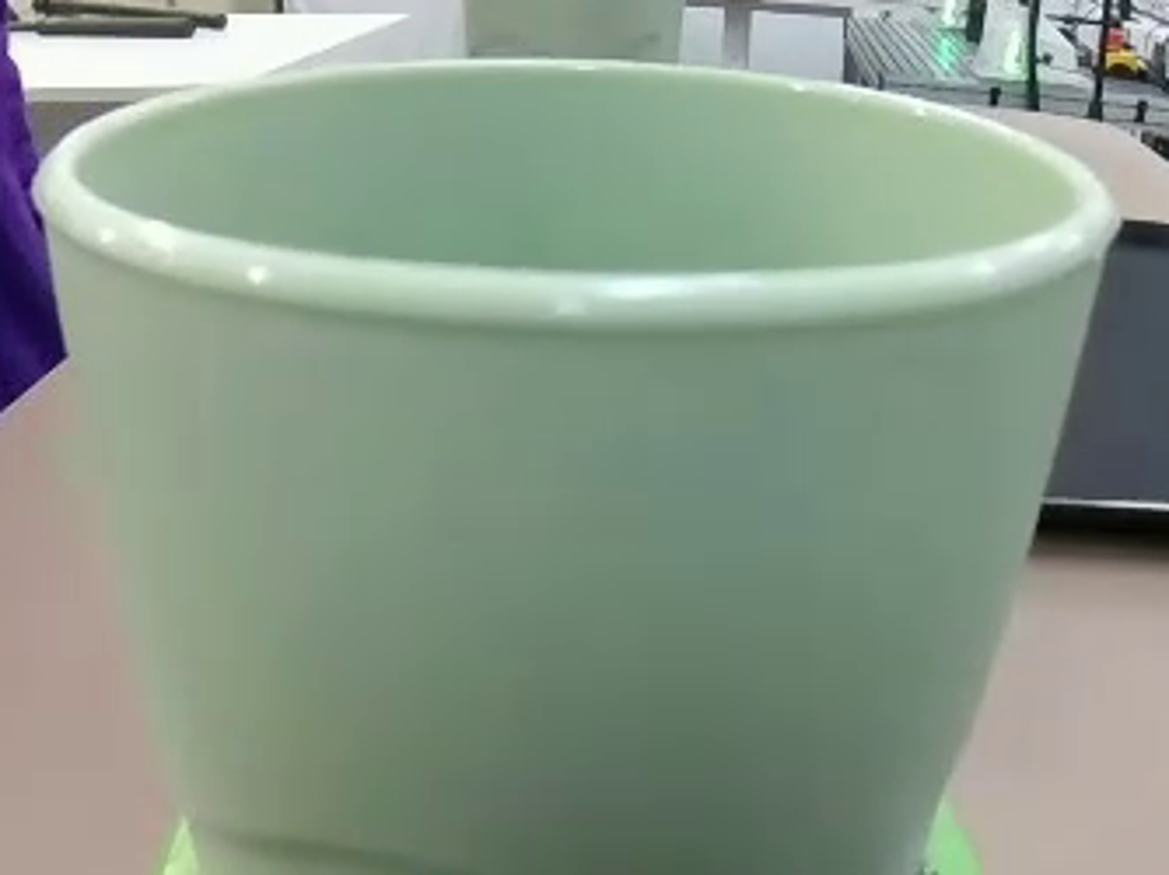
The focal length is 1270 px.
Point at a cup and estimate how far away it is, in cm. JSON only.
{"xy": [572, 428], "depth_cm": 6.2}
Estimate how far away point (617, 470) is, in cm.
6.3
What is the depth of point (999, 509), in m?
0.075
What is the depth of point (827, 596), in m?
0.070
